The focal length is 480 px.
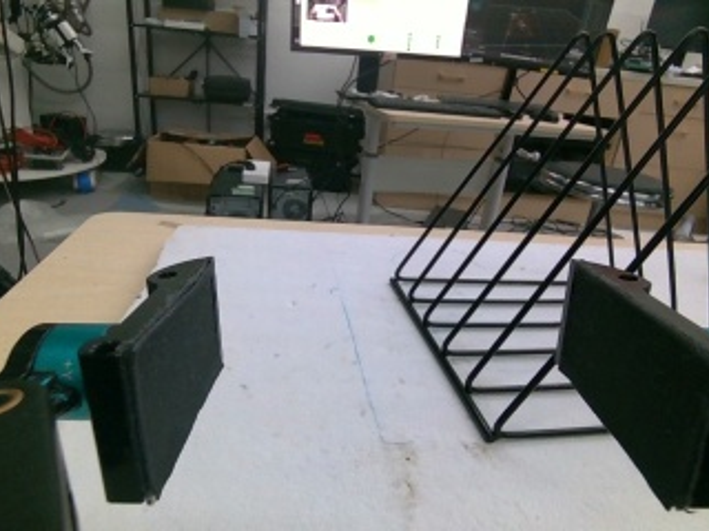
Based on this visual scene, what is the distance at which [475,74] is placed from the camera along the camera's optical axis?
2525 mm

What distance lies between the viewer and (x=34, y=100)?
284.7 centimetres

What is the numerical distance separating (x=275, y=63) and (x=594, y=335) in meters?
3.216

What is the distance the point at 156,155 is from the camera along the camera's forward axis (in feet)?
7.949

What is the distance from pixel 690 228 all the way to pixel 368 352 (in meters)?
2.844

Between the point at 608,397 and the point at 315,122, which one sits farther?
the point at 315,122

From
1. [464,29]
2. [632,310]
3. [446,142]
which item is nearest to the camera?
[632,310]

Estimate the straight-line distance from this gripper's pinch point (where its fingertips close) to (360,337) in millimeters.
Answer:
181

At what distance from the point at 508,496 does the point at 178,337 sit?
0.551 feet

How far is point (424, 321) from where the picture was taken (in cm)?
30.6

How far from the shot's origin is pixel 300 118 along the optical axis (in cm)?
269.3

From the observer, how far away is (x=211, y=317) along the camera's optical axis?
0.100 metres

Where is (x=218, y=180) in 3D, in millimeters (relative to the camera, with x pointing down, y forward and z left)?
(-288, 1612, 461)

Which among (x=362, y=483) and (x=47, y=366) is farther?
(x=362, y=483)

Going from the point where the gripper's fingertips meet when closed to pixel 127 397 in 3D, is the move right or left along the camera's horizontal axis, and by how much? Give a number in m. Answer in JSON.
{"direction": "left", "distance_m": 0.038}

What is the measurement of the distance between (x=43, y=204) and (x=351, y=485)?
2555 millimetres

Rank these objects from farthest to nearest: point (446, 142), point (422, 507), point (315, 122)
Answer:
point (315, 122), point (446, 142), point (422, 507)

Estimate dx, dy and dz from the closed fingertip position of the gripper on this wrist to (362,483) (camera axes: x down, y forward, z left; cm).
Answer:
(8.1, 8.0, 0.4)

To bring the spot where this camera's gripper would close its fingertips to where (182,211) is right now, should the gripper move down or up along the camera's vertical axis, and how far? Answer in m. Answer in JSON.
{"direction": "up", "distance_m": 0.272}

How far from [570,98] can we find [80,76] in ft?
9.257

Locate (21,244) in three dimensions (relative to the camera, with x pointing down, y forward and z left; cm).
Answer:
(-4.0, 89.1, 63.3)

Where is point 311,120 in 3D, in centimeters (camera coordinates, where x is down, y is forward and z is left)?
(-81.5, 269.2, 24.5)

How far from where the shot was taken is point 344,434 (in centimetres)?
21.7

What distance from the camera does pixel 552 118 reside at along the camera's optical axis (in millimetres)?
1676

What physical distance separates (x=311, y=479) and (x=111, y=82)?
3.328m

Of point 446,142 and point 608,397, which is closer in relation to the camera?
point 608,397

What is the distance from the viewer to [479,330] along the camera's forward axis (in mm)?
311
